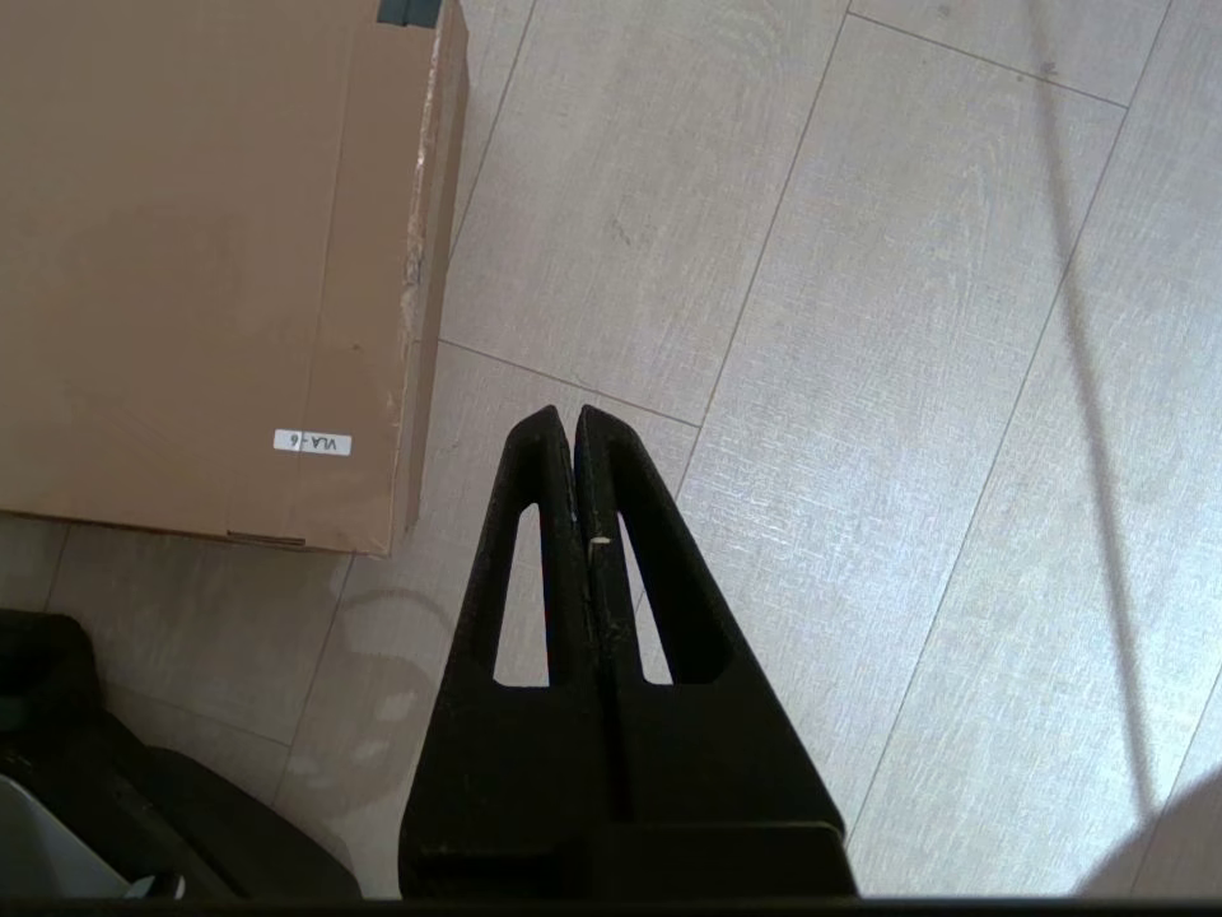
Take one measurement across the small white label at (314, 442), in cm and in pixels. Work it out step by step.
Real span ≈ 4.2 cm
Edges: (274, 439), (350, 445)
Apparent span = √((350 - 274)² + (445 - 439)²) = 76 px
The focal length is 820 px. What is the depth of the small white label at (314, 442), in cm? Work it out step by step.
Distance = focal length · real span / apparent span = 820 · 4.2 / 76 = 45.3 cm
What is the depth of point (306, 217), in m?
0.457
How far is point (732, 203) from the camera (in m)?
0.621
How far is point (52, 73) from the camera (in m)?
0.456
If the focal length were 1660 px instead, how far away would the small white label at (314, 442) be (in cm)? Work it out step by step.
Distance = focal length · real span / apparent span = 1660 · 4.2 / 76 = 91.7 cm
